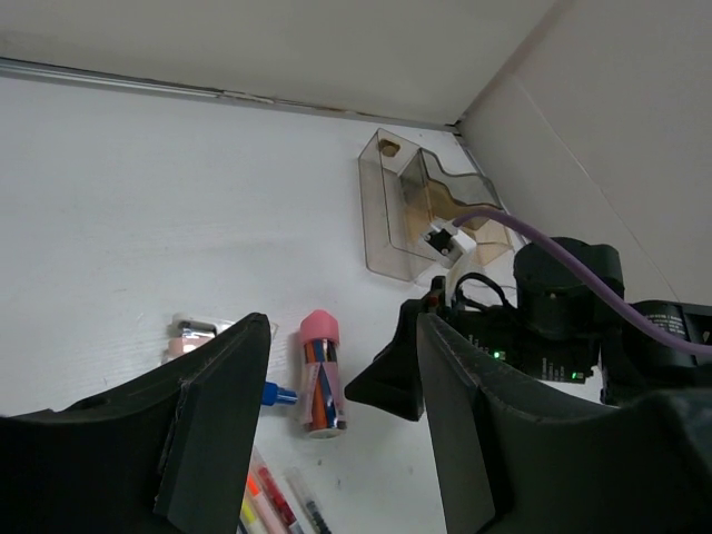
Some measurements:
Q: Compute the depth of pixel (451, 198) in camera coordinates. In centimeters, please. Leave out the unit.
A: 69.7
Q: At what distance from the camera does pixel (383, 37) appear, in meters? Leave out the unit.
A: 0.688
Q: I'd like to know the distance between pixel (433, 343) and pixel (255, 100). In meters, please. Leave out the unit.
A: 0.650
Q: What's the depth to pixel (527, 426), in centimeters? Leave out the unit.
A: 5.4
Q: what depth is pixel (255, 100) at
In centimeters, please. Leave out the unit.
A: 67.2
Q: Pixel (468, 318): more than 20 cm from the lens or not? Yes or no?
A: yes
